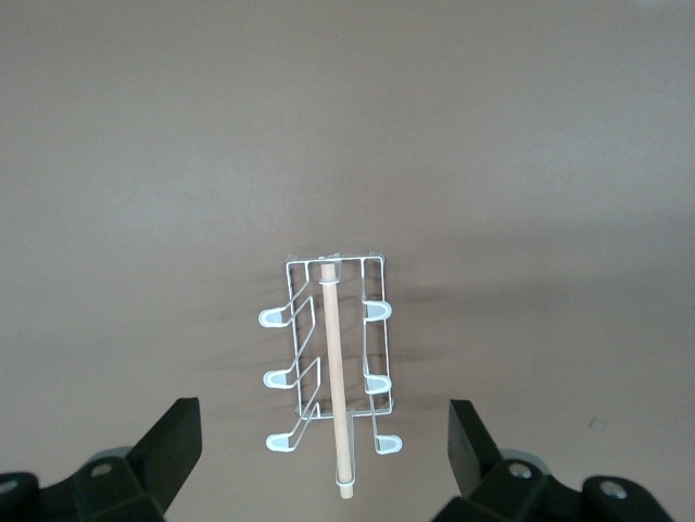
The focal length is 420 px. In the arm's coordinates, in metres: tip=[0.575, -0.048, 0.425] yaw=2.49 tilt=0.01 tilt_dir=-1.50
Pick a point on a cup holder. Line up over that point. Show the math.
Cup holder: pixel (377, 384)
Spot straight below the gripper: (345, 284)
Error right in the image: about 0.035 m
Error up in the image: about -0.086 m
Image right, in the arm's axes = (cos(yaw), sin(yaw)) = (cos(2.49), sin(2.49)) = (-0.795, 0.606)
Image up, in the arm's axes = (-sin(yaw), cos(yaw)) = (-0.606, -0.795)
Move = error right * image right + error up * image up = 0.035 * (-0.795, 0.606) + (-0.086) * (-0.606, -0.795) = (0.024, 0.090) m
New position = tip + move = (0.575, -0.048) + (0.024, 0.090) = (0.599, 0.042) m
Distance to move = sqrt(0.024^2 + 0.090^2) = 0.093 m
Lined up before moving (within 0.02 m)? 0.093 >= 0.02, so no
